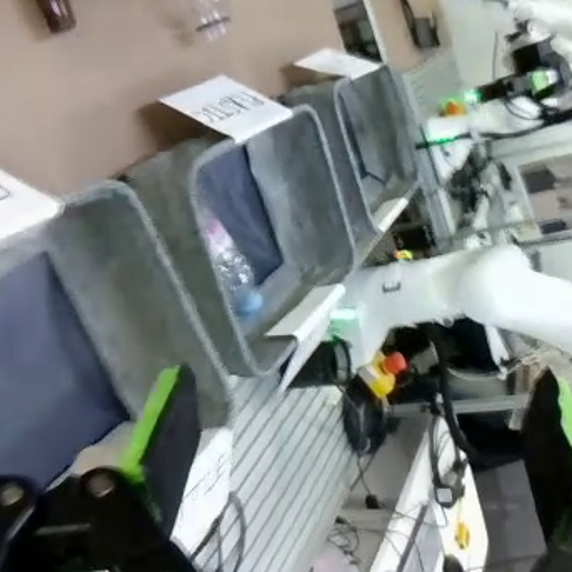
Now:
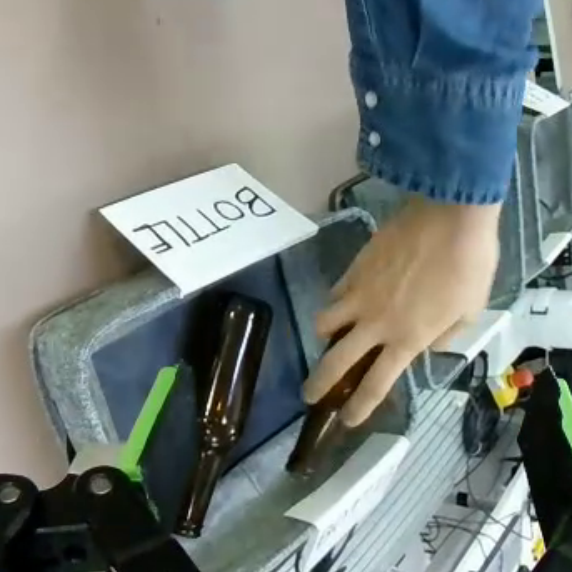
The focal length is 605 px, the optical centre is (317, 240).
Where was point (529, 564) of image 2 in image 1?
[458, 553]
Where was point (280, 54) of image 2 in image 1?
[28, 44]
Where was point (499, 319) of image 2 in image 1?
[329, 295]
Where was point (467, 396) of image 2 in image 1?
[338, 390]
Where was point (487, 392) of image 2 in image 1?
[359, 383]
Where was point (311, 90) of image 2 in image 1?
[68, 78]
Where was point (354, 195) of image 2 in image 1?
[129, 181]
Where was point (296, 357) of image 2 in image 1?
[93, 365]
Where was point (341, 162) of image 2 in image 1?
[114, 150]
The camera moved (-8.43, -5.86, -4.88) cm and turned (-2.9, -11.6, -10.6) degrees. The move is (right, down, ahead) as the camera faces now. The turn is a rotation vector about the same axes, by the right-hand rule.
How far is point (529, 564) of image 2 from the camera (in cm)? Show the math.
Match in image 1: (458, 553)
Lens distortion: too large to triangulate
Depth by eye ≈ 128.9 cm
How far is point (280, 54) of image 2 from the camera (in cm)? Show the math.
Match in image 1: (28, 44)
Lens distortion: too large to triangulate
Depth by eye ≈ 55.5 cm
